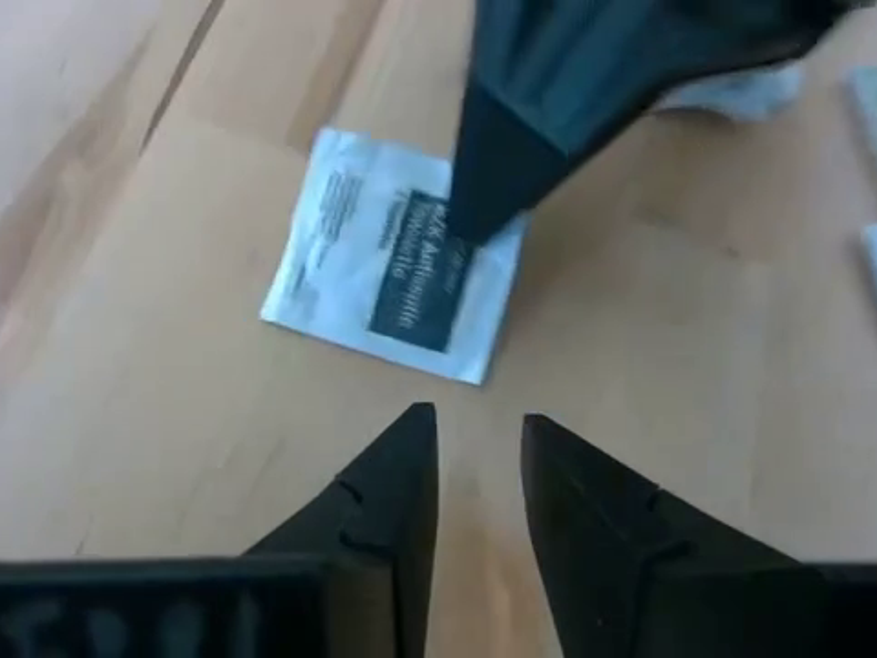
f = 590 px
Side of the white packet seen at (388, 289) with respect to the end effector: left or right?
Left.
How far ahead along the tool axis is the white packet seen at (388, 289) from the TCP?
Roughly 4.9 centimeters.
